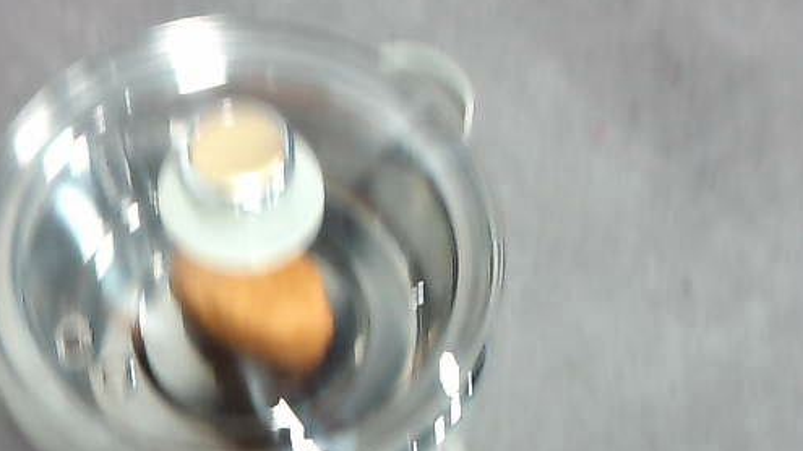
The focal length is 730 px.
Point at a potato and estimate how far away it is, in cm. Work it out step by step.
Pixel: (258, 312)
Opposite edges: (186, 314), (332, 316)
Span in pixels = sqrt((332 - 186)^2 + (316 - 314)^2) = 146 px
Actual span ≈ 7.7 cm
Depth = focal length * actual span / span in pixels = 730 * 7.7 / 146 = 38.5 cm
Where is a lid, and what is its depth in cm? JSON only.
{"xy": [62, 182], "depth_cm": 36.7}
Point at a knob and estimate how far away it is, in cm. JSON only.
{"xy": [242, 185], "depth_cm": 28.4}
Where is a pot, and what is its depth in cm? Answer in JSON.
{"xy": [73, 422], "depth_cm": 30.5}
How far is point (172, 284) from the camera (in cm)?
38.6
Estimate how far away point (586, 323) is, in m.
0.49
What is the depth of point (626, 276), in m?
0.50
